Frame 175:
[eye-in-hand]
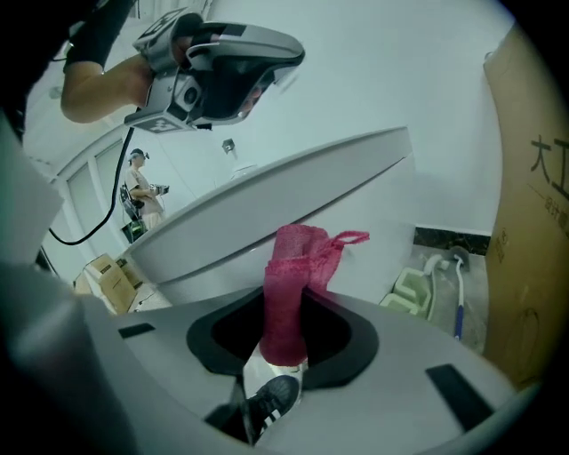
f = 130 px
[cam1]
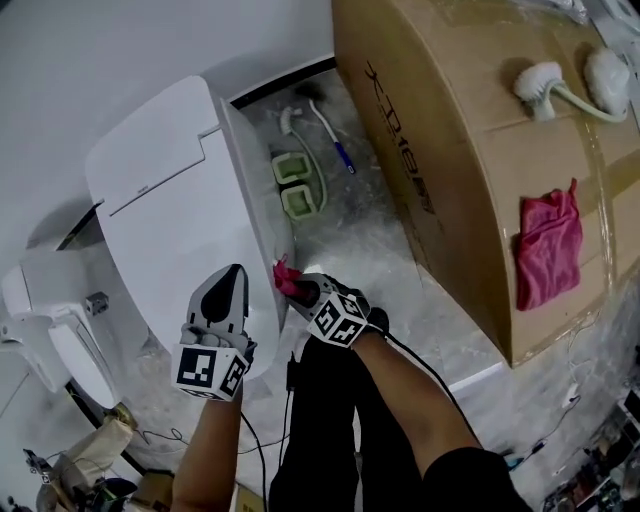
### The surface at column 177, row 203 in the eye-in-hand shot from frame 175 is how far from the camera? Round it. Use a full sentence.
The photo places the surface at column 177, row 203 in the eye-in-hand shot from frame 175 at a depth of 76 in.

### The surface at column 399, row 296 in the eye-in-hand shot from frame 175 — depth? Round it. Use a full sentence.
The depth of the surface at column 399, row 296 in the eye-in-hand shot from frame 175 is 11 in.

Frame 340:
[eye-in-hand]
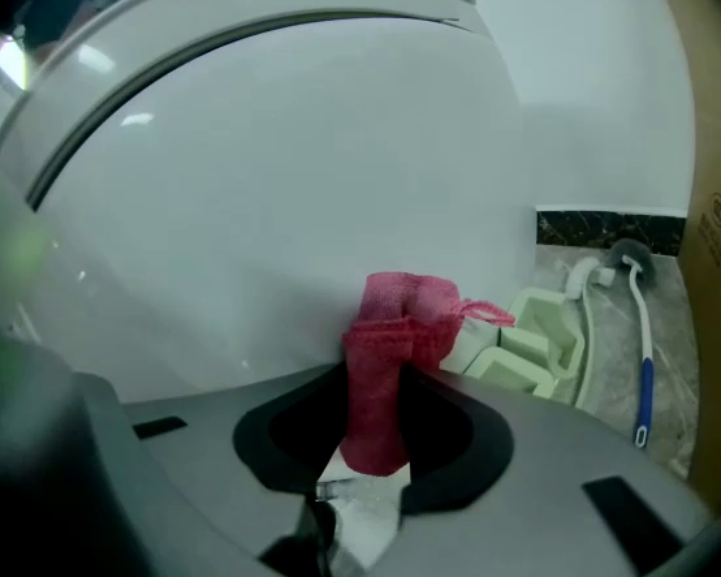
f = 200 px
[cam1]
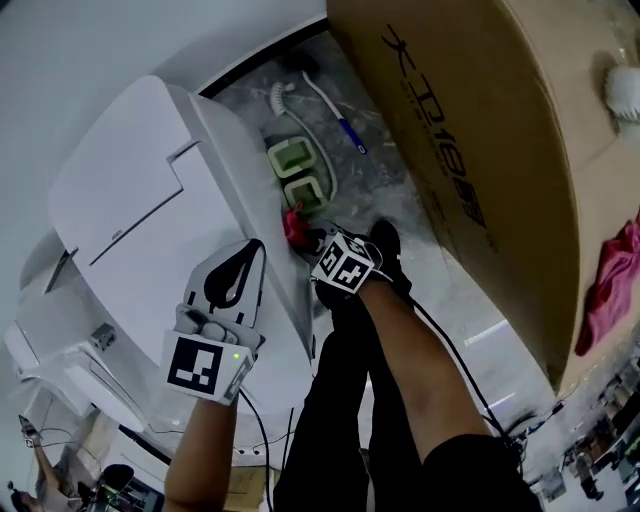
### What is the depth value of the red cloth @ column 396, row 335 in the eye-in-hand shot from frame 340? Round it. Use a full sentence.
Along the camera's viewing axis, the red cloth @ column 396, row 335 in the eye-in-hand shot from frame 340 is 4 in out.

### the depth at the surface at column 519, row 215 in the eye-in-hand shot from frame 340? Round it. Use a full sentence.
The surface at column 519, row 215 in the eye-in-hand shot from frame 340 sits 8 in from the camera.

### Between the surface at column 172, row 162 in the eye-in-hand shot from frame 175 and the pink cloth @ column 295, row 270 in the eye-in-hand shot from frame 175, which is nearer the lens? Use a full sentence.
Measured from the camera, the closer of the pink cloth @ column 295, row 270 in the eye-in-hand shot from frame 175 and the surface at column 172, row 162 in the eye-in-hand shot from frame 175 is the pink cloth @ column 295, row 270 in the eye-in-hand shot from frame 175.

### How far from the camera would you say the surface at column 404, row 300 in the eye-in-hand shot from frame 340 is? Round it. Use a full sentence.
From the lens, the surface at column 404, row 300 in the eye-in-hand shot from frame 340 is about 4 in away.

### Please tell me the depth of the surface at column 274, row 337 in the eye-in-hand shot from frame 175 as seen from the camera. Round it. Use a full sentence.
The z-distance from the camera to the surface at column 274, row 337 in the eye-in-hand shot from frame 175 is 3 in.

